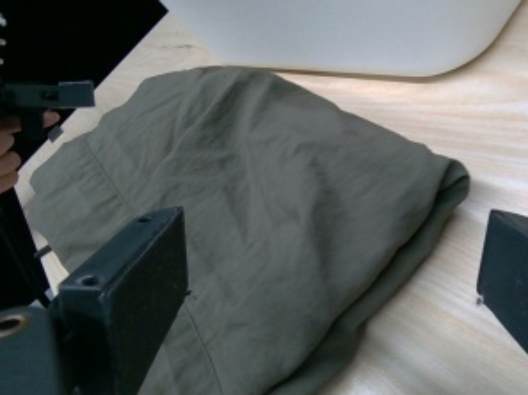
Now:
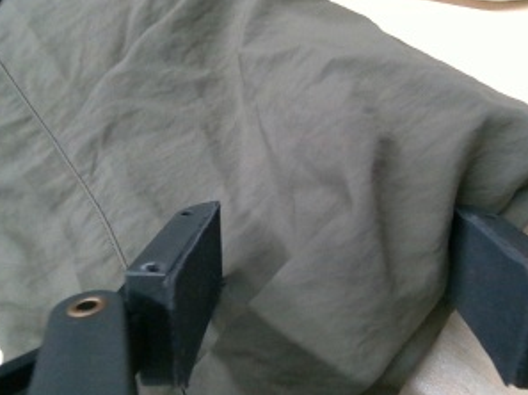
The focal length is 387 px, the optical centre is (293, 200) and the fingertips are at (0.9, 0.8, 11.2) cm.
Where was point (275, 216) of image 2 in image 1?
[270, 245]
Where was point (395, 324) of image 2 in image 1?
[332, 302]
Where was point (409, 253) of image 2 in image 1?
[342, 257]
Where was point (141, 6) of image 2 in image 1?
[183, 115]
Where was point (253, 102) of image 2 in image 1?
[256, 169]
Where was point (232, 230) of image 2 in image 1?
[241, 257]
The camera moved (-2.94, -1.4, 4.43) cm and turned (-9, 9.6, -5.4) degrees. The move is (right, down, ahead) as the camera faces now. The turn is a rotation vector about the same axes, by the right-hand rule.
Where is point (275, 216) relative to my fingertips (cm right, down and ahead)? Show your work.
Match in image 1: (270, 245)
Lens distortion: small
Without the rotation = (270, 245) rotated by (9, -9.6, 5.4) degrees = (203, 179)
Parallax in x = 203 - 275 = -72 px
Pixels from centre = 203 - 293 = -90 px
Depth = (focal length × move right - pixels from centre × move ahead) / parallax = (387 × (-2.94) - (-90) × 4.43) / (-72) = (-1137.78 - (-398.7)) / (-72) = -739.08 / (-72) = 10.3 cm
Right of the camera = (x - centre x) × depth / focal length = (275 - 293) × 10.3 / 387 = -0.5 cm
Down from the camera = (y - centre y) × depth / focal length = (216 - 200) × 10.3 / 387 = 0.4 cm
Offset = (right, down, depth) - fingertips = (-0.5, 0.4, 10.3) - (0.9, 0.8, 11.2) = (-1.4, -0.4, -0.9) cm
Would the fingertips close on that exact spot? yes
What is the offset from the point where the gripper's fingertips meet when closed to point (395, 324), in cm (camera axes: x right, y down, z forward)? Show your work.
Match in image 1: (332, 302)
Lens distortion: small
Without the rotation = (332, 302) rotated by (9, -9.6, 5.4) degrees = (260, 239)
Parallax in x = 260 - 395 = -135 px
Pixels from centre = 260 - 293 = -33 px
Depth = (focal length × move right - pixels from centre × move ahead) / parallax = (387 × (-2.94) - (-33) × 4.43) / (-135) = (-1137.78 - (-146.19)) / (-135) = -991.59 / (-135) = 7.3 cm
Right of the camera = (x - centre x) × depth / focal length = (395 - 293) × 7.3 / 387 = 1.9 cm
Down from the camera = (y - centre y) × depth / focal length = (324 - 200) × 7.3 / 387 = 2.3 cm
Offset = (right, down, depth) - fingertips = (1.9, 2.3, 7.3) - (0.9, 0.8, 11.2) = (1.0, 1.5, -3.9) cm
Would the fingertips close on that exact spot? maybe
